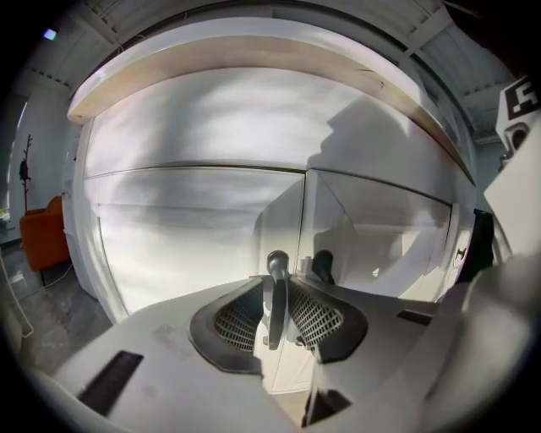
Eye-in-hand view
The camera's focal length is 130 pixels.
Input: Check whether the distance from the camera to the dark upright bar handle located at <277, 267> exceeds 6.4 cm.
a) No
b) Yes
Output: b
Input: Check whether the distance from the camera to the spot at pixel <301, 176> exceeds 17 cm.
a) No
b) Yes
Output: a
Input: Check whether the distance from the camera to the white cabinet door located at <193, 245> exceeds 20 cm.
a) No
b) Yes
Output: a
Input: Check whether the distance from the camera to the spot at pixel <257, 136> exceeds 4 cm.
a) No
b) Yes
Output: b
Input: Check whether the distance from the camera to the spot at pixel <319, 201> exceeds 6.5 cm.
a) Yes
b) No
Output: a
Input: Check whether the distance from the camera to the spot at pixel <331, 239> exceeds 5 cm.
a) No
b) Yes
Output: b
